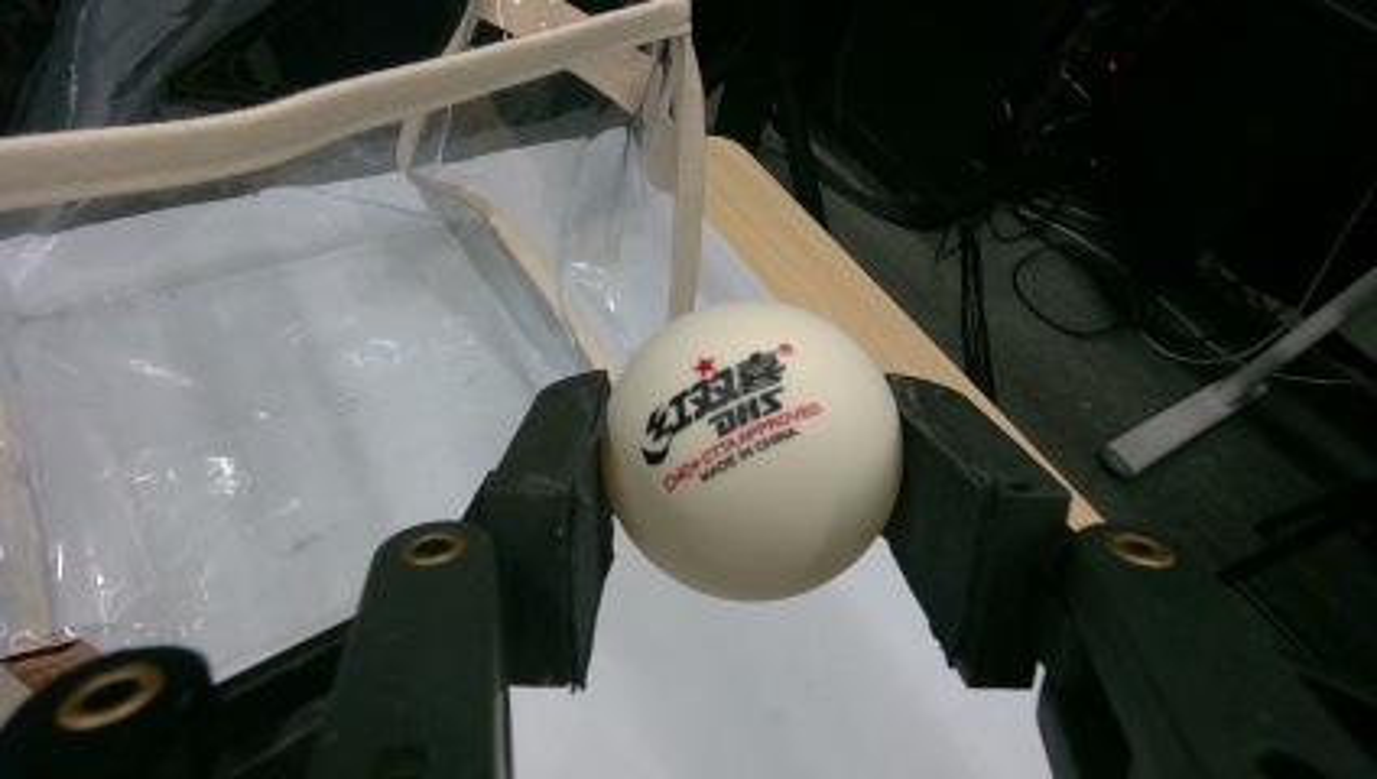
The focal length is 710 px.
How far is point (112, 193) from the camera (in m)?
0.115
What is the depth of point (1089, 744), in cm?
6.5
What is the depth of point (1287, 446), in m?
1.358
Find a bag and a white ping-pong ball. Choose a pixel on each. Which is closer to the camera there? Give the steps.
Bag: pixel (313, 271), depth ≈ 38.0 cm
White ping-pong ball: pixel (751, 446), depth ≈ 8.4 cm
Compare the depths: 8.4 < 38.0
Closer to the camera: white ping-pong ball
